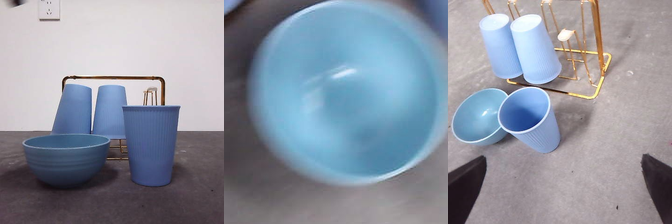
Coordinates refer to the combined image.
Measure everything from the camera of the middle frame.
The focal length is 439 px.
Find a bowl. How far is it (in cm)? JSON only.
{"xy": [349, 91], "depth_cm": 31.8}
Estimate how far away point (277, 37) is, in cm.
27.2
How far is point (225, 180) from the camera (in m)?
0.318
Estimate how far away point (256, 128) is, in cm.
32.5
